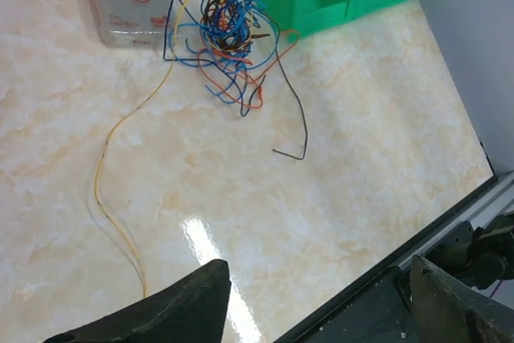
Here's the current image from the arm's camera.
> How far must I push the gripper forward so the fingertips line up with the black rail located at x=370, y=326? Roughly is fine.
About 13 cm.
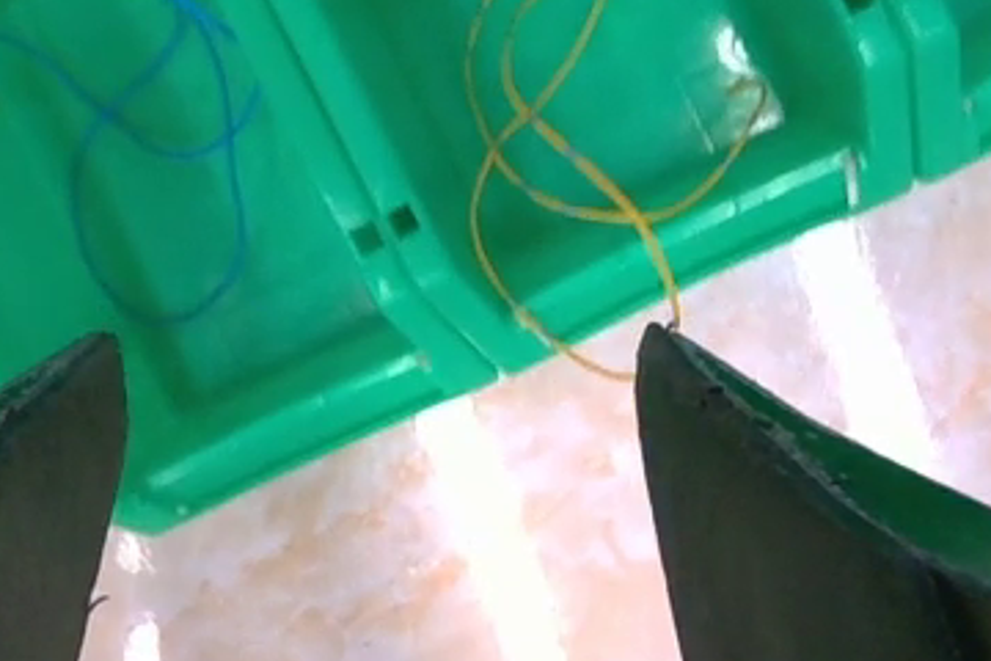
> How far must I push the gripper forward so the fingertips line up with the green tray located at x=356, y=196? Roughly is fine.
About 8 cm.
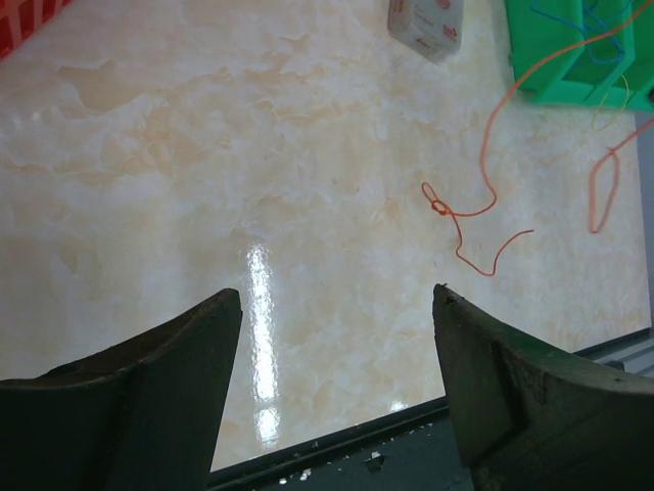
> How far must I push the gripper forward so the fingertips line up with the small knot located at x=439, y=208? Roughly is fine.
About 20 cm.
